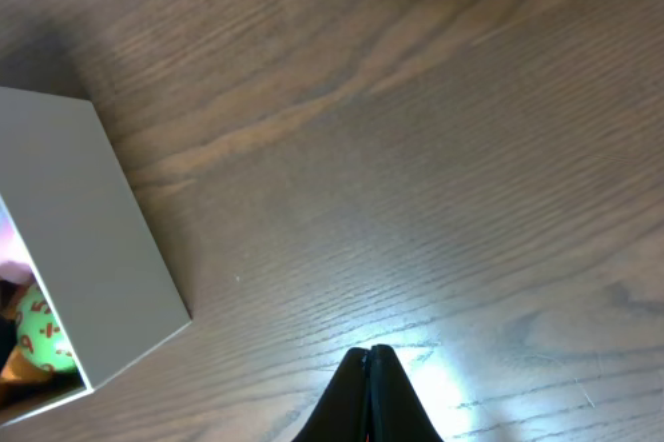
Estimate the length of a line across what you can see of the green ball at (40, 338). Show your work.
True size ≈ 5.2 cm
Endpoints: (20, 300), (58, 372)
Apparent size = √((58 − 20)² + (372 − 300)²) = 81 px
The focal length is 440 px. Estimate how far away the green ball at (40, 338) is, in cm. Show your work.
Depth = focal length × true size / apparent size = 440 × 5.2 / 81 = 28.2 cm
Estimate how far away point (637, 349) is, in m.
0.29
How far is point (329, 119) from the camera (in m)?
0.30
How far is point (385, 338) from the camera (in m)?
0.31
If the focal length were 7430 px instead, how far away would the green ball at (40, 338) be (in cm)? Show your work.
Depth = focal length × true size / apparent size = 7430 × 5.2 / 81 = 477.0 cm
